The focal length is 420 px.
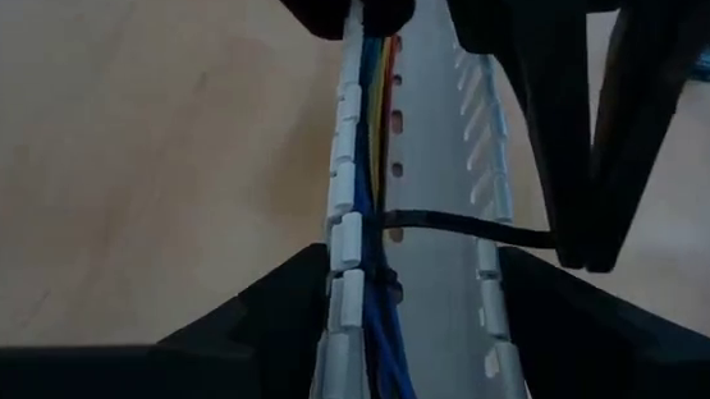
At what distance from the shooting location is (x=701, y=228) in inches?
8.04

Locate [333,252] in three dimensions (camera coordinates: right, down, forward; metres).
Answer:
(-0.005, 0.013, 0.105)

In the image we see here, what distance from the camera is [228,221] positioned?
6.17 inches

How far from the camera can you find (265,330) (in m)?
0.065

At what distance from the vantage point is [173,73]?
18.6 cm

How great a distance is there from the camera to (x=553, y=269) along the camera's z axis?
8.6 centimetres

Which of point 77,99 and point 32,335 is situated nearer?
point 32,335

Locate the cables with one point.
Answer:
[375,152]

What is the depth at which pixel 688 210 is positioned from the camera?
209mm

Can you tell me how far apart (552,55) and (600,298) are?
5.8cm

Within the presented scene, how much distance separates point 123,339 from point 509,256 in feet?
0.386

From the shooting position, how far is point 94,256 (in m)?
0.142

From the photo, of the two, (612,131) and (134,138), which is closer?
(612,131)

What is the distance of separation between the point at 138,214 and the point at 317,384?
0.102 meters

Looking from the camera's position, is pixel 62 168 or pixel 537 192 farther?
pixel 537 192

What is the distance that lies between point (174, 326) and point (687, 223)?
9.50 inches

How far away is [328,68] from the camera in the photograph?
8.07 inches

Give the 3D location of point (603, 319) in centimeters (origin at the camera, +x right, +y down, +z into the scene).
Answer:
(4.0, 1.9, 6.5)
